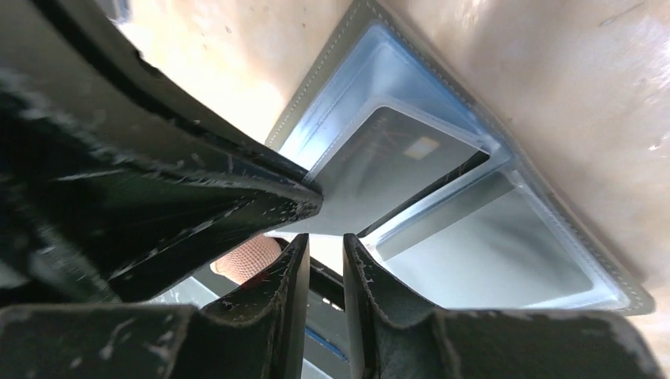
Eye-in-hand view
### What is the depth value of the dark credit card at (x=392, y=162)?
around 15.1 cm

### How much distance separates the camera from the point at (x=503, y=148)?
around 13.0 cm

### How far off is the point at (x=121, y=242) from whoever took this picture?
around 9.8 cm

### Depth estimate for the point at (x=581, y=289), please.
around 14.6 cm

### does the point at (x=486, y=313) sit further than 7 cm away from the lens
no

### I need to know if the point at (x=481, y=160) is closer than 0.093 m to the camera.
no

